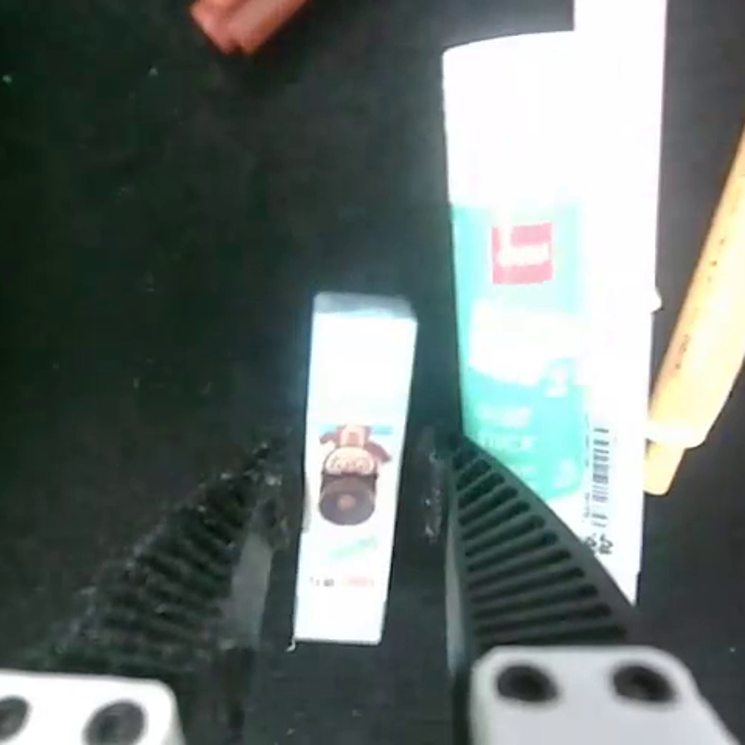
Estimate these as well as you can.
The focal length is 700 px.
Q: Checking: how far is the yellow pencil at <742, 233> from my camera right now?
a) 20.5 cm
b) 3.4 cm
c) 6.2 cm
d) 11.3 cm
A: d) 11.3 cm
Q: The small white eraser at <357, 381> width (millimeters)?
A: 16 mm
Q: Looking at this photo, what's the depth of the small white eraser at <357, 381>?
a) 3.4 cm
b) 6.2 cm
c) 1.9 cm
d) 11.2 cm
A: d) 11.2 cm
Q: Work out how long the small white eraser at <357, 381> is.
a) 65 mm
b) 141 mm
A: a) 65 mm
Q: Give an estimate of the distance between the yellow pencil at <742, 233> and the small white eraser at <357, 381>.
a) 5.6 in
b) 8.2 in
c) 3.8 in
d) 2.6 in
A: d) 2.6 in
